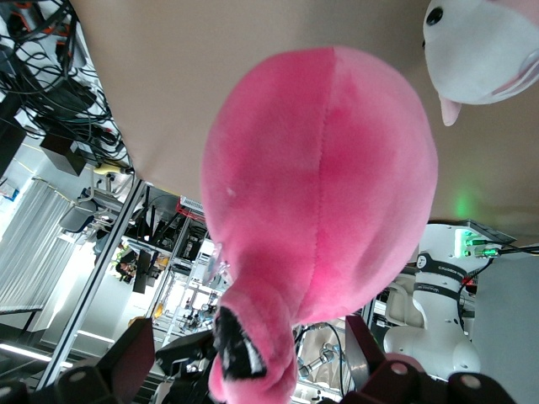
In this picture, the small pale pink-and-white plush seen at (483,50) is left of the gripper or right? Right
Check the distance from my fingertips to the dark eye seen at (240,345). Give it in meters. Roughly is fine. 0.06 m
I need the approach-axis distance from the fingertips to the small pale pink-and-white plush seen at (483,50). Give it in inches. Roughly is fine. 4 in
